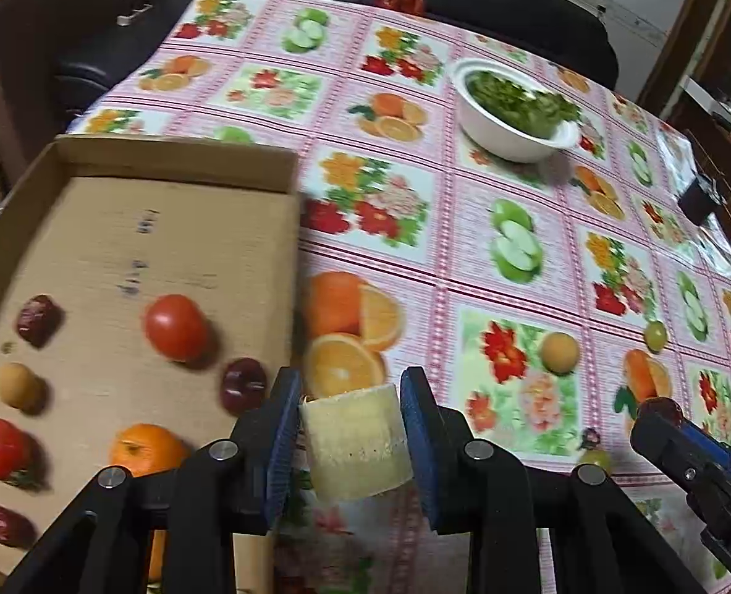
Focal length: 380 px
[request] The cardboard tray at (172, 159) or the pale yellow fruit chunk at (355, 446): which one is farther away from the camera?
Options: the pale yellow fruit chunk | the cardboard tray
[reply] the cardboard tray
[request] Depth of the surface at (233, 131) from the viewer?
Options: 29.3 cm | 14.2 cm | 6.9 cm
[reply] 29.3 cm
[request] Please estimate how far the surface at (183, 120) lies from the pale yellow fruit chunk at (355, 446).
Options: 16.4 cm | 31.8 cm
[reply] 31.8 cm
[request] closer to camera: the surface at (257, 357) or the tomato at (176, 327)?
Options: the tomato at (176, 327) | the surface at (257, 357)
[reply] the tomato at (176, 327)
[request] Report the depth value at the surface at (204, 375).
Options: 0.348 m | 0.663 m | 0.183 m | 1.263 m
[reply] 0.183 m
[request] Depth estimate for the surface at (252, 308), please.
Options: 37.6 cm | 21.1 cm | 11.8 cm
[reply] 21.1 cm
